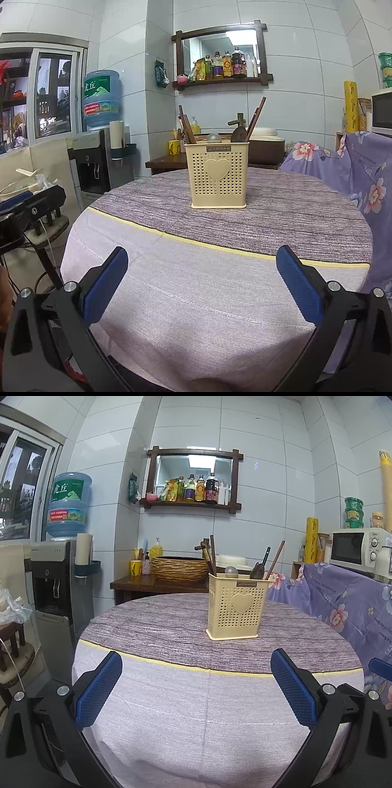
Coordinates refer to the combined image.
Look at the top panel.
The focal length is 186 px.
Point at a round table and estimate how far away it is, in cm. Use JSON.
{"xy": [189, 301], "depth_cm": 19.7}
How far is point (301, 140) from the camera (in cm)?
118.5
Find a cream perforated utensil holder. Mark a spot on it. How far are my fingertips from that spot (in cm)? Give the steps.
Where the fingertips would meet: at (203, 245), depth ≈ 12.9 cm
Cream perforated utensil holder: at (219, 176), depth ≈ 41.3 cm
Ahead = object depth - fingertip depth = 41.3 - 12.9 = 28.4 cm
Right of the fingertips ≈ 3.8 cm
Down from the fingertips ≈ -7.6 cm
Total distance = sqrt(ahead^2 + right^2 + down^2) = sqrt(28.4^2 + 3.8^2 + (-7.6)^2) = 29.6 cm
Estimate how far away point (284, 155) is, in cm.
90.5
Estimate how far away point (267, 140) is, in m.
0.82
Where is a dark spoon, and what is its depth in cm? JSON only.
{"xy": [237, 132], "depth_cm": 40.9}
